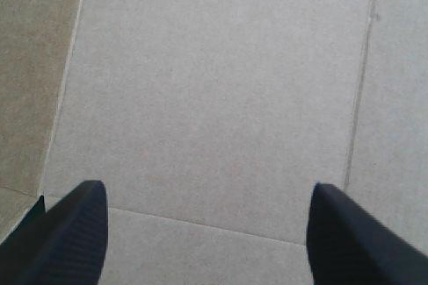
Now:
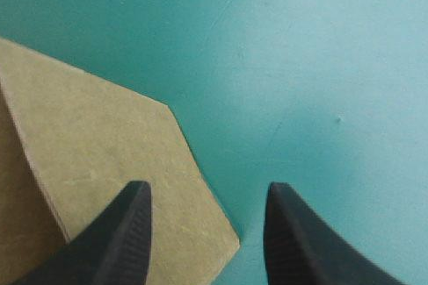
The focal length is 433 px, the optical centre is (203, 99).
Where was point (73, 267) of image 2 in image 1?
on the gripper
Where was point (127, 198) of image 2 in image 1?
on the gripper
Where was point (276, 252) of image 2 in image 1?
on the gripper
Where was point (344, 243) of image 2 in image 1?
on the gripper
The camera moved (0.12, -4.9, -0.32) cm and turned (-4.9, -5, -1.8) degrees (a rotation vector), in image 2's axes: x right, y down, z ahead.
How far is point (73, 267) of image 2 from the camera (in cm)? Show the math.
Same point in image 1: it moves with the camera, so can't triangulate
Depth ≈ 7.7 cm
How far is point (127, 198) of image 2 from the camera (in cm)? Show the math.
Same point in image 1: it moves with the camera, so can't triangulate
Depth ≈ 10.5 cm
